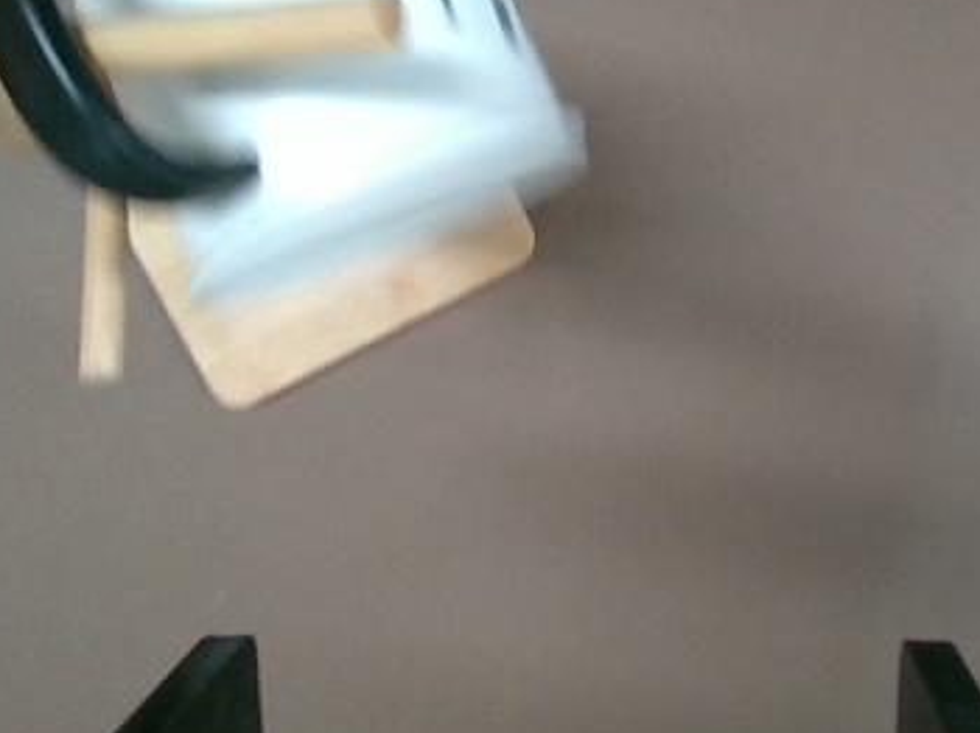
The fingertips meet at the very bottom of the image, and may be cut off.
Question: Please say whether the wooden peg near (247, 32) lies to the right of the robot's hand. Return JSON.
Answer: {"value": false}

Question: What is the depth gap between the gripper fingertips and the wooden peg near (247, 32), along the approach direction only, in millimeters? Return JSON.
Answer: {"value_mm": 20}

